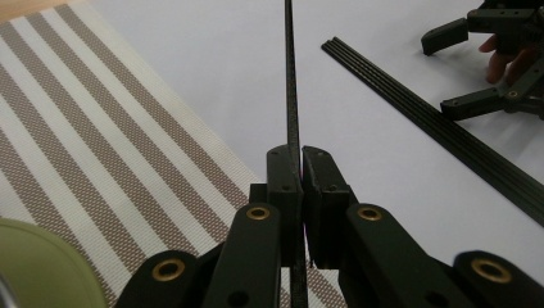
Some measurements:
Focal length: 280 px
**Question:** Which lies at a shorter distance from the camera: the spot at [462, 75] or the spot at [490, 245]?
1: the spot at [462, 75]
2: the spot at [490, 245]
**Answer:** 2

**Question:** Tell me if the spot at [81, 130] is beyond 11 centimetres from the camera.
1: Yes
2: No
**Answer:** 1

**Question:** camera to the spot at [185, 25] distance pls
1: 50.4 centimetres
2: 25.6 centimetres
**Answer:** 2

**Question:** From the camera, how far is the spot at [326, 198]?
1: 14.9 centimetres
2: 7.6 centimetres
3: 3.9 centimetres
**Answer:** 2

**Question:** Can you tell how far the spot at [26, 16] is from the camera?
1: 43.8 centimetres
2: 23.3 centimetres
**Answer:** 2

